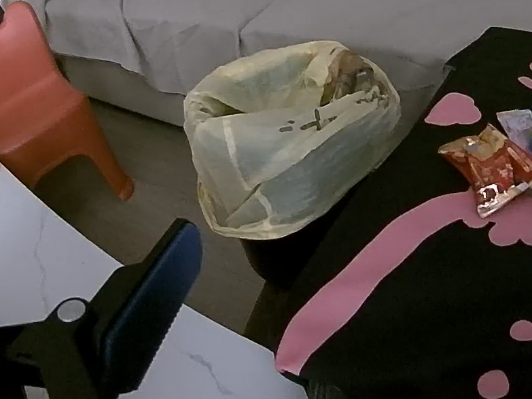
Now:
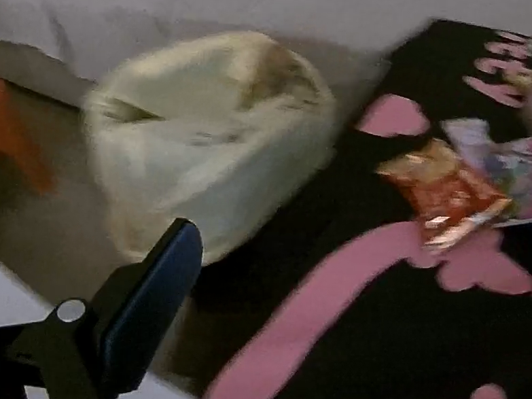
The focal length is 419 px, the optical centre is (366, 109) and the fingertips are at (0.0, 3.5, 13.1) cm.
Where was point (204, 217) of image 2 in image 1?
[287, 193]
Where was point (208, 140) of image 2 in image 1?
[292, 127]
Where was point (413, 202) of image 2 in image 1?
[467, 174]
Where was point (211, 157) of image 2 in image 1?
[296, 141]
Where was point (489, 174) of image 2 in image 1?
out of view
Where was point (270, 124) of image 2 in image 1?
[346, 114]
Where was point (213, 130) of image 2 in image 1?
[296, 119]
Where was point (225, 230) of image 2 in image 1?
[306, 203]
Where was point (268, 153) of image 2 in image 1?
[344, 139]
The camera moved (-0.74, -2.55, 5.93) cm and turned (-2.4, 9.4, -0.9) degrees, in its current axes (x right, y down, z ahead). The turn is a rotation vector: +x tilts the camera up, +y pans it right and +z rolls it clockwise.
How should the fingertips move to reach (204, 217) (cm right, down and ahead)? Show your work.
Same point in image 1: (287, 193)
Lens distortion: too large to triangulate
Depth by eye ≈ 30.7 cm
Right of the camera ≈ -12.8 cm
Down from the camera ≈ 8.6 cm
From the fingertips = (right, down, depth) − fingertips = (-12.8, 8.6, 30.7) − (0.0, 3.5, 13.1) = (-12.8, 5.1, 17.6) cm
Between the fingers? no
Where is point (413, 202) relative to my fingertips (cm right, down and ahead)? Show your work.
Same point in image 1: (467, 174)
Lens distortion: small
With the camera's turn undone = (467, 174) rotated by (2.4, -9.4, 0.9) degrees = (395, 156)
Shift in y = 156 − 202 = -46 px
Pixels from centre = 156 − 109 = 47 px
Depth = (focal length × move down − pixels from centre × move ahead) / shift = (419 × (-2.55) − 47 × 5.93) / (-46) = (-1068.45 − 278.71) / (-46) = -1347.16 / (-46) = 29.3 cm
Right of the camera ≈ 3.3 cm
Down from the camera ≈ 6.7 cm
From the fingertips = (right, down, depth) − fingertips = (3.3, 6.7, 29.3) − (0.0, 3.5, 13.1) = (3.3, 3.2, 16.2) cm
Between the fingers? no
